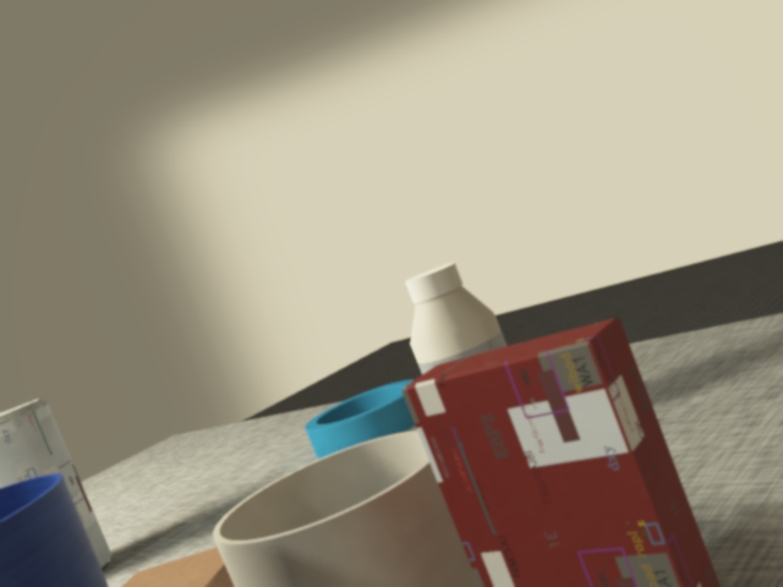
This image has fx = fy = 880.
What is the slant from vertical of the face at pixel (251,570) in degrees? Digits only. 1
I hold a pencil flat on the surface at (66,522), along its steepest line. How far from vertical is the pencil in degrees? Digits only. 0
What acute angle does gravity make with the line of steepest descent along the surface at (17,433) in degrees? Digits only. 0
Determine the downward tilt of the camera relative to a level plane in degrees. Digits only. 4
